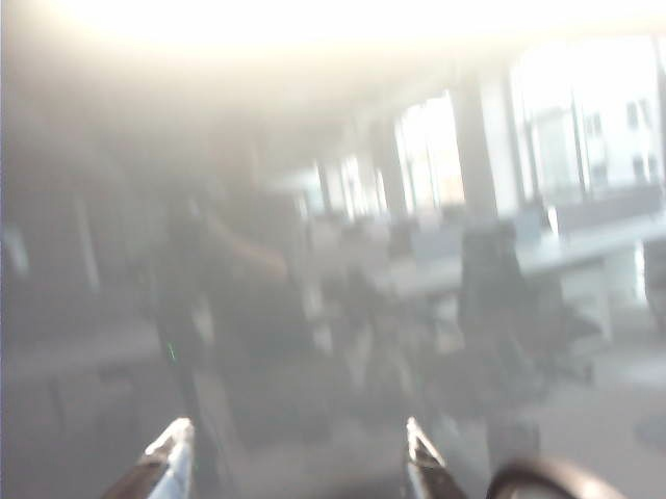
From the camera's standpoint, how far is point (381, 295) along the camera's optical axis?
1.501 feet

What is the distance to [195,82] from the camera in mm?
409

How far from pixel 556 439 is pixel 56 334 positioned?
510 mm

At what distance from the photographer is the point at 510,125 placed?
46.9cm

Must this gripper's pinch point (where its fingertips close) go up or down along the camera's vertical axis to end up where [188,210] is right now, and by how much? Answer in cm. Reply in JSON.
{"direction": "up", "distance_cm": 7.4}

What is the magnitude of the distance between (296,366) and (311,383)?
22mm

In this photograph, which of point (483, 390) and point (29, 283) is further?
point (483, 390)

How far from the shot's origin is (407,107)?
0.446 meters

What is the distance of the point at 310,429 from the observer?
453 mm

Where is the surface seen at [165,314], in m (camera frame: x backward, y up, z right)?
(-0.425, -0.057, -0.158)

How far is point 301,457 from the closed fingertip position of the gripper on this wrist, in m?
0.394

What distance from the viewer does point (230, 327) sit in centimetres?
43.4

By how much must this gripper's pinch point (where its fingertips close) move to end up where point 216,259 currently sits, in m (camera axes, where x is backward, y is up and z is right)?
(-0.333, 0.030, -0.104)

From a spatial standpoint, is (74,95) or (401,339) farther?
(401,339)

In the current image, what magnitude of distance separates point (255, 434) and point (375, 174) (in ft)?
0.885

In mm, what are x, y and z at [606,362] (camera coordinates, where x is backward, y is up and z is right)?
(-516, -121, 287)

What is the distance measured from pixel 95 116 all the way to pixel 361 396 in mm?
347

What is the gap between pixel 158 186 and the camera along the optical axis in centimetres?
41.5

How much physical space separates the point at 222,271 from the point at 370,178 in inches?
6.42

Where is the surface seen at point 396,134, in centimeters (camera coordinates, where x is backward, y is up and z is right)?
(-44.7, 11.0, 5.2)

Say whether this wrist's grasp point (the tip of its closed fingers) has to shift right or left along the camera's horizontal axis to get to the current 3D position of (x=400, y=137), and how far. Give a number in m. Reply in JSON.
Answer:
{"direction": "right", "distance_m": 0.064}

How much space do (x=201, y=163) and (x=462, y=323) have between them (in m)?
0.295

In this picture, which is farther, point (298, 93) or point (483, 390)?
point (483, 390)

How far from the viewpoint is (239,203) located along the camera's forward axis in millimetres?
427

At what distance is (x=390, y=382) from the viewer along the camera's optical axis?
18.32 inches
